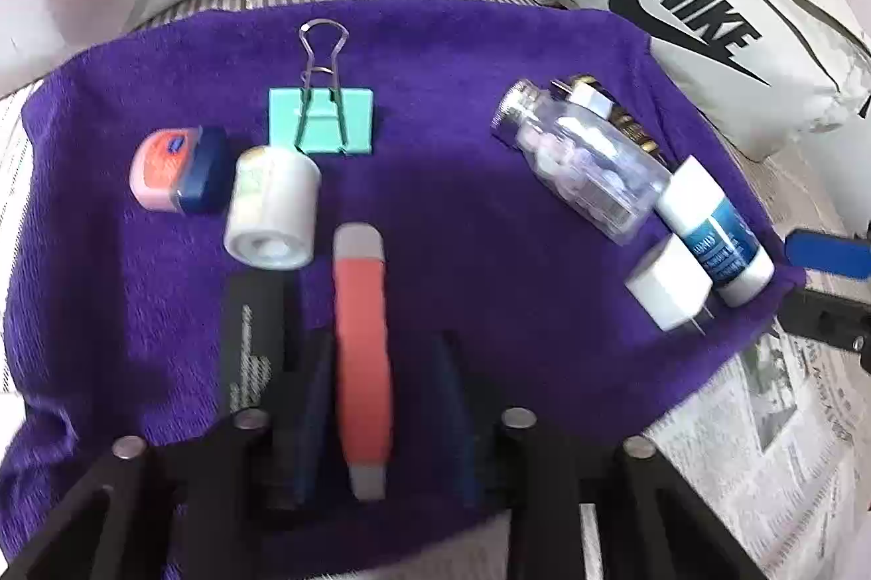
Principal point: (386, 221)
Prompt: Assuming the axes x forward, y left, z up, what is the location of the white roll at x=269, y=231 in mm relative to the camera?
Response: 117, 34, 2

Prompt: Tell me the coordinates of the green binder clip in the camera's frame of reference, where the axes are x forward, y left, z up, in mm.
Response: 157, 30, 48

